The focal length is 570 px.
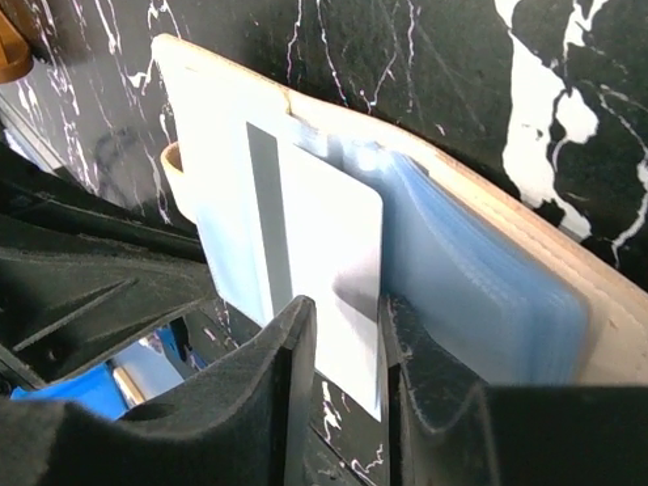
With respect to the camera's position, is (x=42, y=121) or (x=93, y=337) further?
(x=42, y=121)

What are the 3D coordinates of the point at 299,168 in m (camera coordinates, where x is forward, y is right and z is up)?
(0.148, -0.006, 0.019)

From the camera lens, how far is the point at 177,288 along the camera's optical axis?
227 mm

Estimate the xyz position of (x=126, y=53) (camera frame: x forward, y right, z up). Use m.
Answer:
(0.241, -0.081, 0.079)

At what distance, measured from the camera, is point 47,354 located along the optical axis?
0.227 m

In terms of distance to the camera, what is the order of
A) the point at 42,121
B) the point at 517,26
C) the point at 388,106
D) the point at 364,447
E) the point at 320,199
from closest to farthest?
the point at 517,26 < the point at 388,106 < the point at 320,199 < the point at 364,447 < the point at 42,121

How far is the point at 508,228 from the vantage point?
105 mm

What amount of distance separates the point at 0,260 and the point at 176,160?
0.222ft

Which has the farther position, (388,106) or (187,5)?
(187,5)

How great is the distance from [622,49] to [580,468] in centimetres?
7.0

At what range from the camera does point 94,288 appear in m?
0.219

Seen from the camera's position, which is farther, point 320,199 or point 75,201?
point 75,201

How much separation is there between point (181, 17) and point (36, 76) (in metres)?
0.264

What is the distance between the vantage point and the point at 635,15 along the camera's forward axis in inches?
2.94

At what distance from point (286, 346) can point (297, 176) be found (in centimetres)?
5.6

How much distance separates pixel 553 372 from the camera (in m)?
0.107

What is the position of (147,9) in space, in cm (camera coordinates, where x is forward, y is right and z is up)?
(20.5, -6.2, 8.2)

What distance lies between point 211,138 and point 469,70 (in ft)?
0.300

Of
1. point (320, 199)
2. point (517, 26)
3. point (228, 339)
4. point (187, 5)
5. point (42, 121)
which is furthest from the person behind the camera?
point (42, 121)

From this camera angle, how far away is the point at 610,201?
0.090m

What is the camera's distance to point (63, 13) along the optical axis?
0.940 feet

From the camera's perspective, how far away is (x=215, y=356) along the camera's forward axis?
14.30 inches

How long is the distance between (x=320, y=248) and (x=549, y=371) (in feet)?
0.234
